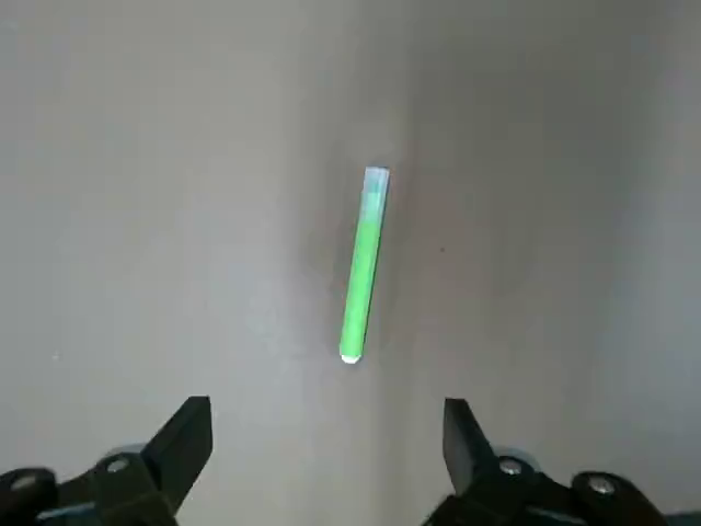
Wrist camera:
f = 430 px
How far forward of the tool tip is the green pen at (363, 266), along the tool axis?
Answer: approximately 129 mm
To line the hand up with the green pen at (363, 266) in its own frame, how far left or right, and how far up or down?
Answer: 13 mm to the right / 36 mm up
